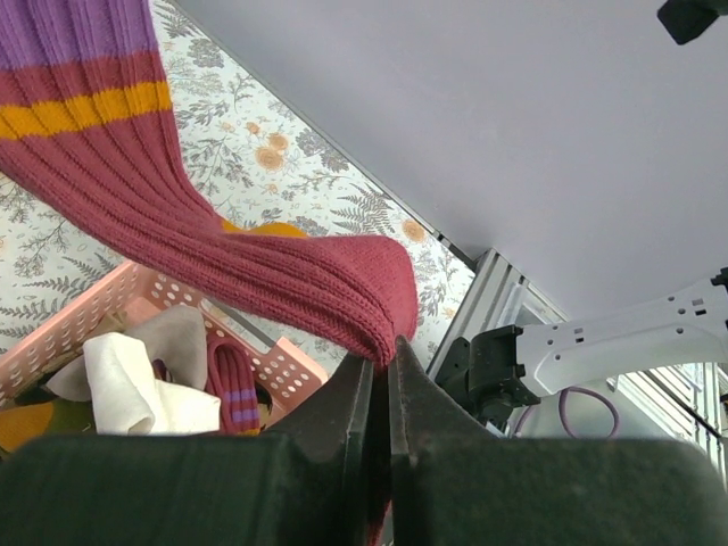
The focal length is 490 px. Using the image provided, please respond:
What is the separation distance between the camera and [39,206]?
19.80 inches

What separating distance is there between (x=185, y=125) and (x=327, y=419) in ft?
2.114

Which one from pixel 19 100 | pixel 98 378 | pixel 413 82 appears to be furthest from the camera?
pixel 413 82

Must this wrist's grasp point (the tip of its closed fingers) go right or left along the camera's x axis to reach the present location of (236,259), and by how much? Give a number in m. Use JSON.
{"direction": "left", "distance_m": 0.039}

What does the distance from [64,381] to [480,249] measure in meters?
0.644

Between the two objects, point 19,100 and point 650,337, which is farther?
point 650,337

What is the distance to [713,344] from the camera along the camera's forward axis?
387 mm

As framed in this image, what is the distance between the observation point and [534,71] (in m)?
0.638

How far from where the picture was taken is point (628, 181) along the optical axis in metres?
0.665

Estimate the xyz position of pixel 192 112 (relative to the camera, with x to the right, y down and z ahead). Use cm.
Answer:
(-22.7, -21.5, 66.4)

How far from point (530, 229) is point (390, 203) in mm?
231

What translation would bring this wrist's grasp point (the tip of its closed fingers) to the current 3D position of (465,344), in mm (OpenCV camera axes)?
(138, 80, 535)

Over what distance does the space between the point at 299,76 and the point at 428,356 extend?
494 millimetres

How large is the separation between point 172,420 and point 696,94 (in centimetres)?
67.6

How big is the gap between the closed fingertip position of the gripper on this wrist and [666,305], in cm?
38.3

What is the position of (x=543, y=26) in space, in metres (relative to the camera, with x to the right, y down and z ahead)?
(0.226, -0.310, 0.602)

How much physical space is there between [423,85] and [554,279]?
0.383 m

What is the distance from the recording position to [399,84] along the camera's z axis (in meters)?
0.734

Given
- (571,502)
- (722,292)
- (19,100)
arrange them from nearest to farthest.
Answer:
1. (571,502)
2. (19,100)
3. (722,292)

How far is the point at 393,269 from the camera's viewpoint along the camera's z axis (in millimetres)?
149

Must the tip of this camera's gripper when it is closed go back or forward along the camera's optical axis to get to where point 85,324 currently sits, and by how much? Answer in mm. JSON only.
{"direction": "forward", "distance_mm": 277}

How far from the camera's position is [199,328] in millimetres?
423

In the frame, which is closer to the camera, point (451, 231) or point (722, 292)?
point (722, 292)

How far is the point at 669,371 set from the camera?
36.48 inches

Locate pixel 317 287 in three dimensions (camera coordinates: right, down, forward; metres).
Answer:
(-0.012, 0.004, 0.126)

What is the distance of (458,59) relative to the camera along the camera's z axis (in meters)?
0.674
